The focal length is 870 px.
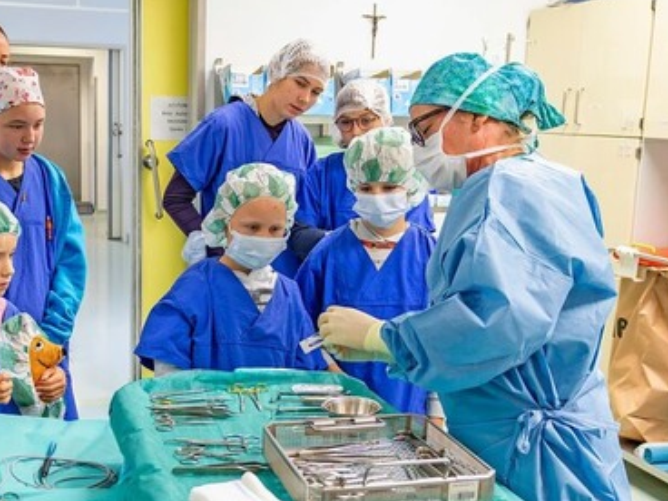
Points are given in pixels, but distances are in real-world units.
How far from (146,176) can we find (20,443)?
8.86 feet

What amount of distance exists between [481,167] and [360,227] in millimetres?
816

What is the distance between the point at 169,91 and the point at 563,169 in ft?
9.37

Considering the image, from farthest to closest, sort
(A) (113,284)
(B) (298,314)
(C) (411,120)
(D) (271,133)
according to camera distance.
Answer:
(A) (113,284)
(D) (271,133)
(B) (298,314)
(C) (411,120)

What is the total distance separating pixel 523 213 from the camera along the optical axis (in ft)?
4.93

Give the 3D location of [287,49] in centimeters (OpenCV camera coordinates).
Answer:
(-16, -67, 293)

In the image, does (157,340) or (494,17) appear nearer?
(157,340)

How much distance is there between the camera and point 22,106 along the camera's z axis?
225 cm

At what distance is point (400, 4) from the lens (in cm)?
443

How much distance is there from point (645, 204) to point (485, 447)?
293 centimetres

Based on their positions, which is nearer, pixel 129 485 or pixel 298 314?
pixel 129 485

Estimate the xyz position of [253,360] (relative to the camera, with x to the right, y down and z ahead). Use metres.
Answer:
(-0.21, 0.28, 2.20)

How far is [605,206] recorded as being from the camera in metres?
4.35

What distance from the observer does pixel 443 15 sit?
14.8ft

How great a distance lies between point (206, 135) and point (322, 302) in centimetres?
89

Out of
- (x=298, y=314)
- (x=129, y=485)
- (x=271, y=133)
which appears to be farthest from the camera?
(x=271, y=133)

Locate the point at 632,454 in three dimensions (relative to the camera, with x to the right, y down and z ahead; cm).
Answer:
(118, 81, 356)

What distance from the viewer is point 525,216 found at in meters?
1.50

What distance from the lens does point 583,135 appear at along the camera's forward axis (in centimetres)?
445

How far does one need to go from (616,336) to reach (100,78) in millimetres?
8462

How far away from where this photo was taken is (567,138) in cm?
455

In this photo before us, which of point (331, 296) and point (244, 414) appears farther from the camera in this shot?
point (331, 296)

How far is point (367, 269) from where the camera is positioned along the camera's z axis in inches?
96.9
